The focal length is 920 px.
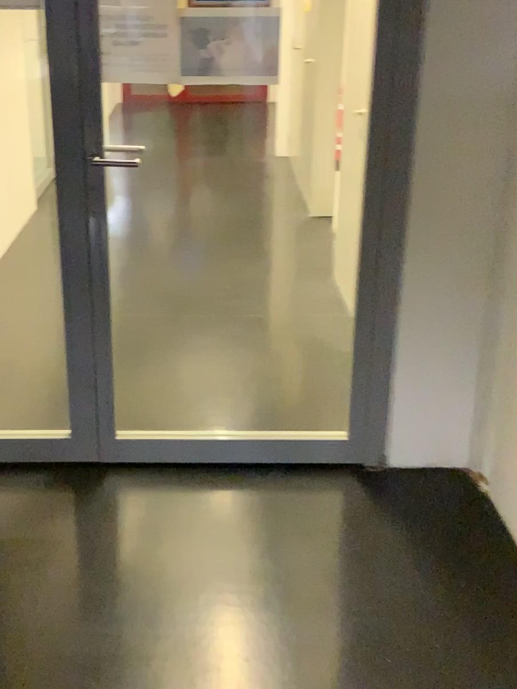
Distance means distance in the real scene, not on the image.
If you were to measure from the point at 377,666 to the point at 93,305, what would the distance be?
135cm

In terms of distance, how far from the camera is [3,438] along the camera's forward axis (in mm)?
3066

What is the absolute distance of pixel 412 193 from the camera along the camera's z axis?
2753mm

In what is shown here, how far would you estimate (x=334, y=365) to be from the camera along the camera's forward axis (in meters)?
3.88

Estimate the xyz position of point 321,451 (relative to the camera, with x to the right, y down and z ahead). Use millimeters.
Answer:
(211, 360, 3117)

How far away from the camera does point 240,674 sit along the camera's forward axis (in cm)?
219

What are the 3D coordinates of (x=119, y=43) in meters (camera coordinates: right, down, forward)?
(-0.40, -0.87, 2.61)

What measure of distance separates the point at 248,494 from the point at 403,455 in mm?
543

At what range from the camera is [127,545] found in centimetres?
266

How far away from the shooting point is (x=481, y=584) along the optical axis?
2545 mm

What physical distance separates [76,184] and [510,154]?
4.19 feet

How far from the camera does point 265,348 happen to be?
3.98m

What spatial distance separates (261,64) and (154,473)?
1371 millimetres

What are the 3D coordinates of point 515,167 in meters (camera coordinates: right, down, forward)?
(0.74, -0.51, 2.69)

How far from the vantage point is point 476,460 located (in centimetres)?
304

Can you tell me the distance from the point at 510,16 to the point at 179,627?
6.12 ft

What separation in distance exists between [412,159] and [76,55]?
102 centimetres

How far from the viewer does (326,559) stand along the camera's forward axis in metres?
2.64
